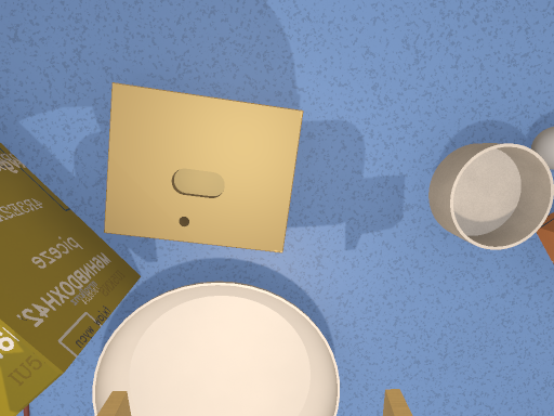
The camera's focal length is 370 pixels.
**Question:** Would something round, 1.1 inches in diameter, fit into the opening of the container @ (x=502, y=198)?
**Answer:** Yes.

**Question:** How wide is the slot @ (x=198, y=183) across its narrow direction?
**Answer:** 0.5 inches.

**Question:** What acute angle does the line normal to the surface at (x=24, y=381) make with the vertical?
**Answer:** 0°.

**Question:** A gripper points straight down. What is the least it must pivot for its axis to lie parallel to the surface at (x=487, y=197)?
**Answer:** 90°.

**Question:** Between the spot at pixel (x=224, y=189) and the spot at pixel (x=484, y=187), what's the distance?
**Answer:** 5.8 inches.

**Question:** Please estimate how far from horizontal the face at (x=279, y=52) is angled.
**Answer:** 0°.

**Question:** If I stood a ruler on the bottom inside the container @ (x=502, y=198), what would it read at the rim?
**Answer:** 0.8 inches.

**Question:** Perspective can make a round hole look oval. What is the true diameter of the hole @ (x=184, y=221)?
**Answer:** 0.2 inches.

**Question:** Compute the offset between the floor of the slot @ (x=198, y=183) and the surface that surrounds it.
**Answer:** 0.2 inches.

